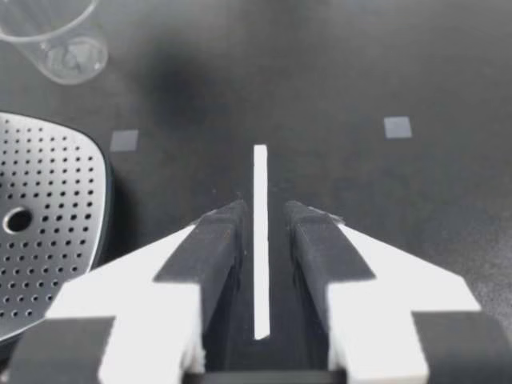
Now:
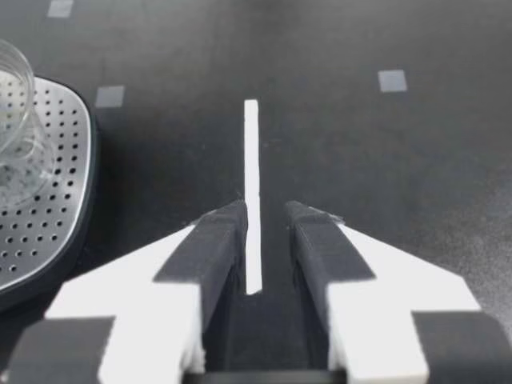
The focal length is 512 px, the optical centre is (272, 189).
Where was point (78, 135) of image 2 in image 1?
[94, 179]
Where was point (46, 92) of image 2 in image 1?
[64, 138]
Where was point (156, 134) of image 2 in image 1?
[168, 177]
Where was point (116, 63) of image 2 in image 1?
[131, 108]
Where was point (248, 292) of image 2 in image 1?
[256, 336]
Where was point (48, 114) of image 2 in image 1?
[65, 159]
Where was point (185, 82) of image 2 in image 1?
[196, 127]
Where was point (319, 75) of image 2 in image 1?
[326, 121]
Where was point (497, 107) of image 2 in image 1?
[499, 154]
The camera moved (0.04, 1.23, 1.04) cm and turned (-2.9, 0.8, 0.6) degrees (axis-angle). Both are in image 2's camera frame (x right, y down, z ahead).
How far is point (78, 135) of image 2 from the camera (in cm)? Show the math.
In image 1: (94, 179)
Lens distortion: small
Without the rotation = (94, 179) rotated by (2.9, -0.8, -0.6) degrees = (85, 155)
Parallax in y = 155 - 135 = 20 px
Pixels from centre = 155 - 189 = -34 px
Depth = (focal length * move down - pixels from centre * move ahead) / parallax = (512 * 1.23 - (-34) * 1.04) / 20 = (629.76 - (-35.36)) / 20 = 665.12 / 20 = 33.3 cm
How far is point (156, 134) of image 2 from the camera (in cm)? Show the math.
In image 1: (168, 177)
Lens distortion: small
Without the rotation = (168, 177) rotated by (2.9, -0.8, -0.6) degrees = (160, 152)
Parallax in y = 152 - 134 = 18 px
Pixels from centre = 152 - 189 = -37 px
Depth = (focal length * move down - pixels from centre * move ahead) / parallax = (512 * 1.23 - (-37) * 1.04) / 18 = (629.76 - (-38.48)) / 18 = 668.24 / 18 = 37.1 cm
